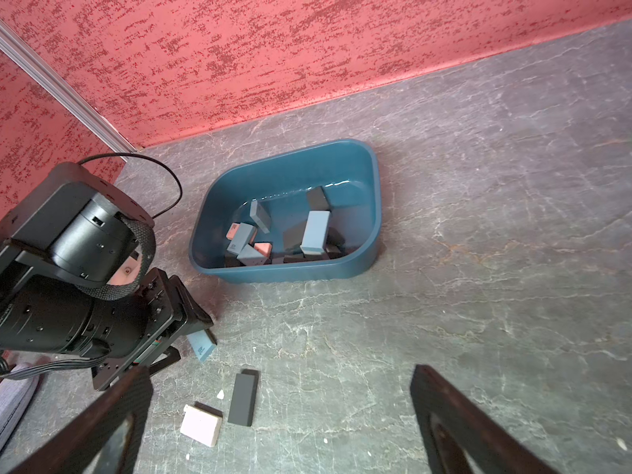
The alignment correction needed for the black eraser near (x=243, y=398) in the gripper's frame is 4 centimeters left and 19 centimeters down.
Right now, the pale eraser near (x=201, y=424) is 26 centimeters from the gripper tips.
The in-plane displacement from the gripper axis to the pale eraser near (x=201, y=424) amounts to 9 centimeters left and 21 centimeters down.
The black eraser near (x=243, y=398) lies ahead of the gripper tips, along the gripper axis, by 12 centimeters.
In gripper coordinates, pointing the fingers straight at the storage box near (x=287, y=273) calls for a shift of 1 centimeter right and 8 centimeters down.
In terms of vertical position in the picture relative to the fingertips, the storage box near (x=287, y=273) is further up.
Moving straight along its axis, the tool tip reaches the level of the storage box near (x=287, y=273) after 18 centimeters.
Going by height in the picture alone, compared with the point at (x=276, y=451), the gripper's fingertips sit higher.
